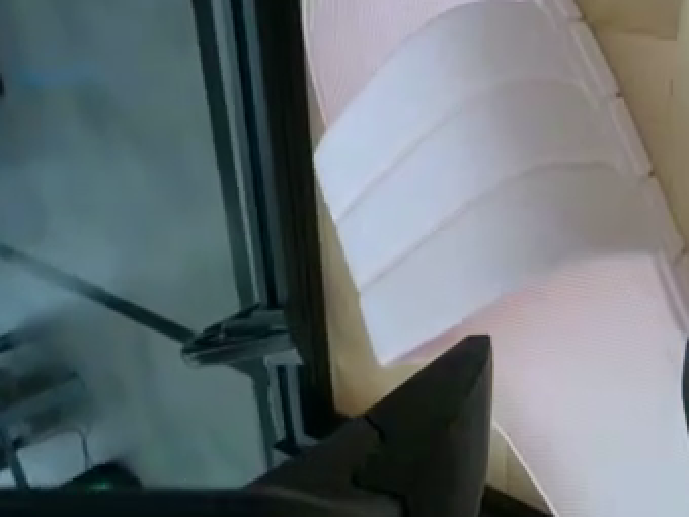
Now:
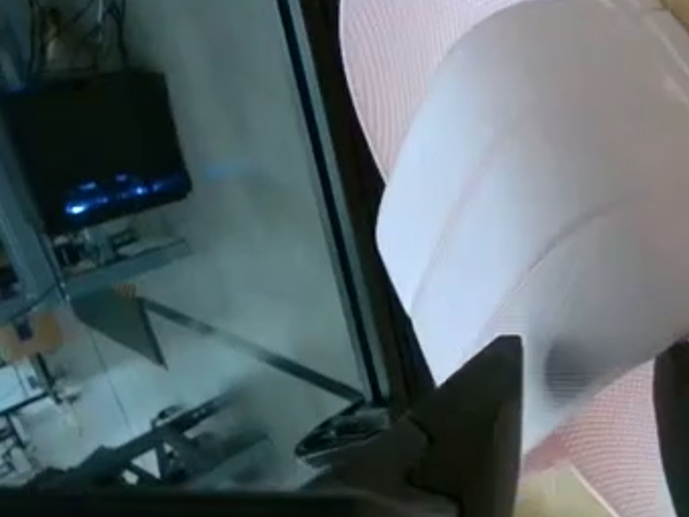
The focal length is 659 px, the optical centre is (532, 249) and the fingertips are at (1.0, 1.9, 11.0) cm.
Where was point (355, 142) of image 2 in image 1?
[285, 74]
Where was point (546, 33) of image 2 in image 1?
[498, 30]
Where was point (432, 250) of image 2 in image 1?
[371, 181]
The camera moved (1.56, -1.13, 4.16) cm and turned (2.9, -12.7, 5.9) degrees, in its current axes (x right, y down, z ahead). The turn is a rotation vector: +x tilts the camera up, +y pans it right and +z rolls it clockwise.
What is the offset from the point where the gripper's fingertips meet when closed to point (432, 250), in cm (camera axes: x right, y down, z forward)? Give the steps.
Match in image 1: (371, 181)
Lens distortion: small
Without the rotation = (371, 181) rotated by (-2.9, 12.7, -5.9) degrees = (516, 225)
Shift in x = 516 - 432 = 84 px
Pixels from centre = 516 - 532 = -16 px
Depth = (focal length * move right - pixels from centre * move ahead) / shift = (659 * 1.56 - (-16) * 4.16) / 84 = (1028.04 - (-66.56)) / 84 = 1094.6 / 84 = 13.0 cm
Right of the camera = (x - centre x) * depth / focal length = (432 - 532) * 13.0 / 659 = -2.0 cm
Down from the camera = (y - centre y) * depth / focal length = (250 - 249) * 13.0 / 659 = 0.0 cm
From the fingertips = (right, down, depth) - fingertips = (-2.0, 0.0, 13.0) - (1.0, 1.9, 11.0) = (-3.0, -1.9, 2.0) cm
Between the fingers? no
